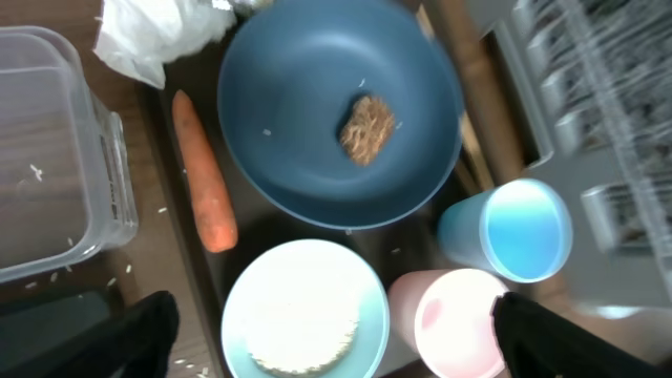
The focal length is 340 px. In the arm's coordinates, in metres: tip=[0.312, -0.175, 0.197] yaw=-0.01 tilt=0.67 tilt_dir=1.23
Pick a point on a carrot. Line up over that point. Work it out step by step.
Carrot: pixel (211, 203)
Where the gripper would land: (280, 271)
Error right in the image ≈ -0.053 m
Error up in the image ≈ 0.050 m
Image right, in the arm's axes = (cos(yaw), sin(yaw)) = (cos(-0.01), sin(-0.01)) = (1.000, -0.010)
Image up, in the arm's axes = (-sin(yaw), cos(yaw)) = (0.010, 1.000)
Move = error right · image right + error up · image up = -0.053 · (1.000, -0.010) + 0.050 · (0.010, 1.000) = (-0.052, 0.051) m
Goal = tip + move = (0.312, -0.175) + (-0.052, 0.051) = (0.260, -0.124) m
Length of the move = √((-0.052)² + 0.051²) = 0.073 m
Lined up to begin with (within 0.02 m)? 0.073 ≥ 0.02, so no
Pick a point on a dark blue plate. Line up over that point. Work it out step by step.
Dark blue plate: pixel (320, 53)
Where the gripper would land: (280, 271)
Error right in the image ≈ 0.031 m
Error up in the image ≈ 0.196 m
Image right, in the arm's axes = (cos(yaw), sin(yaw)) = (cos(-0.01), sin(-0.01)) = (1.000, -0.010)
Image up, in the arm's axes = (-sin(yaw), cos(yaw)) = (0.010, 1.000)
Move = error right · image right + error up · image up = 0.031 · (1.000, -0.010) + 0.196 · (0.010, 1.000) = (0.033, 0.196) m
Goal = tip + move = (0.312, -0.175) + (0.033, 0.196) = (0.345, 0.021) m
Length of the move = √(0.033² + 0.196²) = 0.199 m
Lined up to begin with (within 0.02 m)? 0.199 ≥ 0.02, so no
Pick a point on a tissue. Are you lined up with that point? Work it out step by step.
Tissue: pixel (154, 30)
Where the gripper would land: (280, 271)
Error right in the image ≈ -0.106 m
Error up in the image ≈ 0.187 m
Image right, in the arm's axes = (cos(yaw), sin(yaw)) = (cos(-0.01), sin(-0.01)) = (1.000, -0.010)
Image up, in the arm's axes = (-sin(yaw), cos(yaw)) = (0.010, 1.000)
Move = error right · image right + error up · image up = -0.106 · (1.000, -0.010) + 0.187 · (0.010, 1.000) = (-0.104, 0.188) m
Goal = tip + move = (0.312, -0.175) + (-0.104, 0.188) = (0.208, 0.013) m
Length of the move = √((-0.104)² + 0.188²) = 0.215 m
Lined up (within 0.02 m)? 0.215 ≥ 0.02, so no
